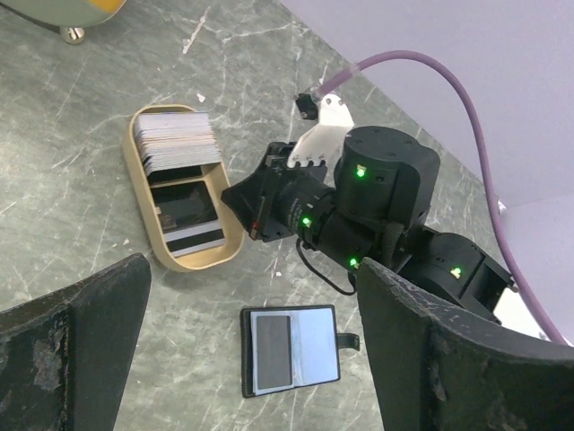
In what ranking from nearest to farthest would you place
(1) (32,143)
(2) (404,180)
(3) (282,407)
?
(2) (404,180)
(1) (32,143)
(3) (282,407)

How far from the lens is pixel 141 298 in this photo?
13.6cm

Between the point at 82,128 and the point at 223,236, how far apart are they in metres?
0.199

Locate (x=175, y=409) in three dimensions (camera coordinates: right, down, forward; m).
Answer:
(-0.119, 0.207, 0.403)

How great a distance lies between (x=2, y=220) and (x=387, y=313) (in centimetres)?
37.9

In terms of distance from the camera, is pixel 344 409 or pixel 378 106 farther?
pixel 378 106

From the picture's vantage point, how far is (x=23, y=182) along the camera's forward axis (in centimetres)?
36.5

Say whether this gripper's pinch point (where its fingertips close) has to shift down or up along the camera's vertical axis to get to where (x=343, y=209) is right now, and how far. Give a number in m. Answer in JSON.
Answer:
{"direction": "up", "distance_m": 0.023}

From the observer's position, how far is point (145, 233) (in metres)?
0.429

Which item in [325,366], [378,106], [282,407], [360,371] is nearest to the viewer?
[282,407]

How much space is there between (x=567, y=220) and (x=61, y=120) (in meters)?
1.029

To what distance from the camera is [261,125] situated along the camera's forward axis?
575 mm

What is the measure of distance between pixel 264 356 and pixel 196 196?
0.212 metres

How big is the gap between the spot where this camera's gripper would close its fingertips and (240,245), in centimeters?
31.6

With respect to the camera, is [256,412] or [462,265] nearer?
[462,265]

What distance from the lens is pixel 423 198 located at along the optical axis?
294 mm

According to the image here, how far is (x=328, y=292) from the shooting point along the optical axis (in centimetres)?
57.7

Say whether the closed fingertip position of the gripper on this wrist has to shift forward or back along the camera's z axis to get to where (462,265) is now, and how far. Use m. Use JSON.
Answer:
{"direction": "forward", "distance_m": 0.147}

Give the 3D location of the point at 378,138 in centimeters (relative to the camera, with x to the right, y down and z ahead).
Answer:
(6.9, -5.8, 29.7)

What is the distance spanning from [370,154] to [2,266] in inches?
13.30

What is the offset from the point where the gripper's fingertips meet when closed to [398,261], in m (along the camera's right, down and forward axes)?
(0.100, 0.018, 0.156)

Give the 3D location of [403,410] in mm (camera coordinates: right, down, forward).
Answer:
(30, 50, 100)

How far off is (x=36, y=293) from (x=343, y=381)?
408mm

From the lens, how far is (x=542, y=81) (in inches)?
27.31

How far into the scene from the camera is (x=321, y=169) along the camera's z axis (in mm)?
397

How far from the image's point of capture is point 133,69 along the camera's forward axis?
46.7 centimetres

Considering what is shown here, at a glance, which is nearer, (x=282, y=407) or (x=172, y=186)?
(x=172, y=186)
